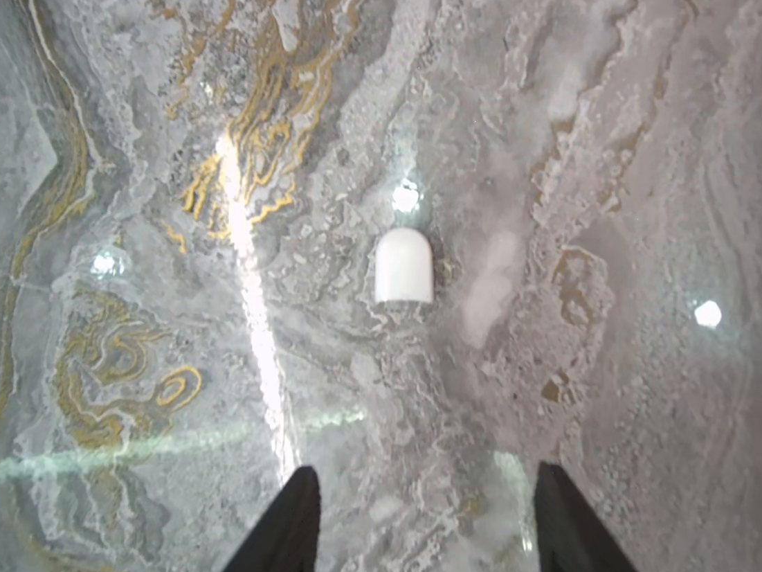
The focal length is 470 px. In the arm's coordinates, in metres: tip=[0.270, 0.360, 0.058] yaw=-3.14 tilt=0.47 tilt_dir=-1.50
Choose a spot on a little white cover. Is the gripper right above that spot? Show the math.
Little white cover: pixel (403, 266)
Where the gripper would land: (430, 413)
Offset right in the image ~ -0.007 m
Offset up in the image ~ 0.041 m
Image right, in the arm's axes = (cos(yaw), sin(yaw)) = (cos(-3.14), sin(-3.14)) = (-1.000, -0.002)
Image up, in the arm's axes = (-sin(yaw), cos(yaw)) = (0.002, -1.000)
Move = offset right * image right + offset up * image up = -0.007 * (-1.000, -0.002) + 0.041 * (0.002, -1.000) = (0.007, -0.041) m
New position = tip + move = (0.270, 0.360) + (0.007, -0.041) = (0.277, 0.319) m
Distance to move = sqrt(0.007**2 + (-0.041)**2) = 0.042 m
Lined up (within 0.02 m)? 0.042 >= 0.02, so no
